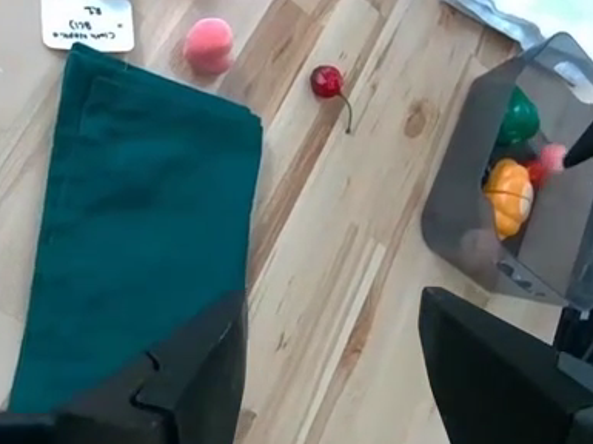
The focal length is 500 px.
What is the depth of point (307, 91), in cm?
37.2
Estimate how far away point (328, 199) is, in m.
0.375
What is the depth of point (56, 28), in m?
0.287
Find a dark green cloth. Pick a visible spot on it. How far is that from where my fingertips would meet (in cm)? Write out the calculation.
Where the fingertips would meet: at (343, 314), depth ~ 11.0 cm
Dark green cloth: at (156, 153), depth ~ 30.3 cm
Ahead = object depth - fingertip depth = 30.3 - 11.0 = 19.3 cm
Right of the fingertips ~ -9.6 cm
Down from the fingertips ~ -6.4 cm
Straight-line distance = sqrt(ahead**2 + right**2 + down**2) = sqrt(19.3**2 + (-9.6)**2 + (-6.4)**2) = 22.5 cm
